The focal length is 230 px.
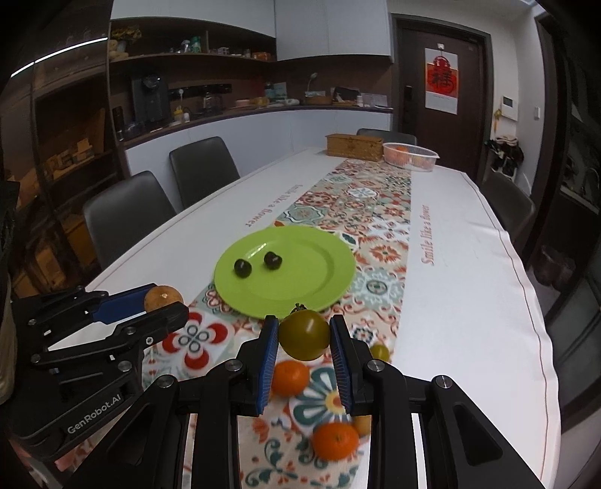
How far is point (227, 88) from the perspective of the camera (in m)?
1.52

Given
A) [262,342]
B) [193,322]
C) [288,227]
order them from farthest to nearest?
1. [288,227]
2. [193,322]
3. [262,342]

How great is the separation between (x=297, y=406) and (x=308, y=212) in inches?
16.60

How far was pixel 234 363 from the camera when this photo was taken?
0.258 ft

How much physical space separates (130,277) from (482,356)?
0.61 metres

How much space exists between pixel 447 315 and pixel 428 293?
49 millimetres

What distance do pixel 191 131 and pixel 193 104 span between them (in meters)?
0.59

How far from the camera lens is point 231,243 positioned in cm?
44.3

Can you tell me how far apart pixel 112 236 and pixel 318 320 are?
928 mm

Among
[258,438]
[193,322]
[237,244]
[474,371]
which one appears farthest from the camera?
[237,244]

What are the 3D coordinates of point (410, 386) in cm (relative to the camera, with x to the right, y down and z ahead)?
(3.9, 4.7, 7.0)

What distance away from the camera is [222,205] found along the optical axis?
1.972 feet

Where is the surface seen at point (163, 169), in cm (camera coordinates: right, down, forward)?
(-68.6, -43.4, 92.0)

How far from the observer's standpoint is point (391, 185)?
68.3 cm

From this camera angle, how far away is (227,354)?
0.25 m

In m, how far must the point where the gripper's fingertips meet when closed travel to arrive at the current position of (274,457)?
0.15

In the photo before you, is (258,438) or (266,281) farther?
(266,281)

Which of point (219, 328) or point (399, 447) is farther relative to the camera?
point (219, 328)

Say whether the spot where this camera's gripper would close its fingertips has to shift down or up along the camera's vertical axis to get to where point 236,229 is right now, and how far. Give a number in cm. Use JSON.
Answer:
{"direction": "up", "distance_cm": 10.1}

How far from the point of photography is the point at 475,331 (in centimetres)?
24.8

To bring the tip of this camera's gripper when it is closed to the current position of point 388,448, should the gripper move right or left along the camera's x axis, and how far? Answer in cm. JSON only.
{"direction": "right", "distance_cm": 2.0}

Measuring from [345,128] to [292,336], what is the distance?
2.04 metres

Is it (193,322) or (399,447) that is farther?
(193,322)

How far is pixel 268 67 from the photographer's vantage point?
1.77m

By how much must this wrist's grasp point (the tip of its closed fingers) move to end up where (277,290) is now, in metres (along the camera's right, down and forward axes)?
(-0.040, 0.009, 0.201)

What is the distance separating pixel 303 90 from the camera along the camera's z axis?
1872mm

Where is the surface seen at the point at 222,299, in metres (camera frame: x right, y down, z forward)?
(-0.110, 0.055, 0.298)
